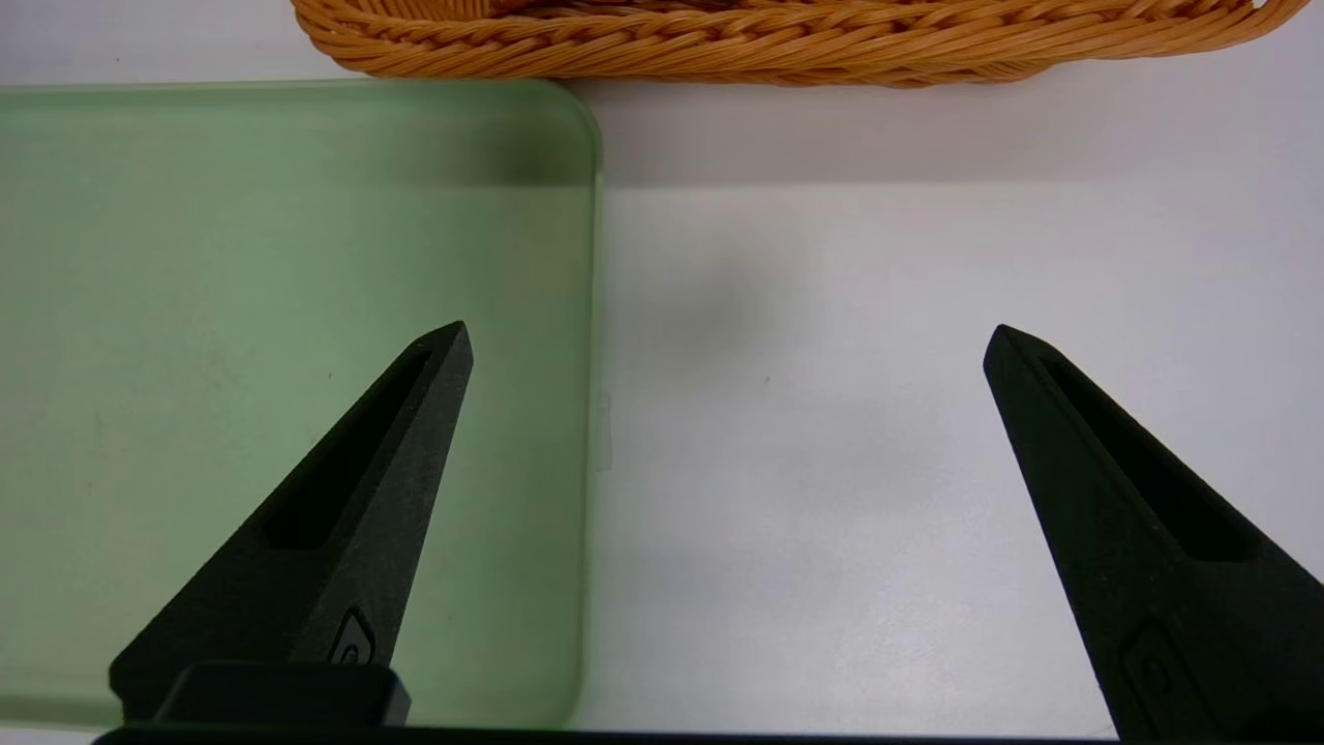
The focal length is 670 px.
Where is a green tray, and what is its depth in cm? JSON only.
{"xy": [254, 229], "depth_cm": 28.9}
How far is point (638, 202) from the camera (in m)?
0.279
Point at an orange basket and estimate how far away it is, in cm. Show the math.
Pixel: (792, 42)
Edges: (314, 43), (1236, 43)
Size in pixels = 1236 - 314 = 922 px
Actual size ≈ 26.5 cm
Depth = focal length * actual size / size in pixels = 670 * 26.5 / 922 = 19.3 cm
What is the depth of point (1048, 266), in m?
0.264
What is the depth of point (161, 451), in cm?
28.6
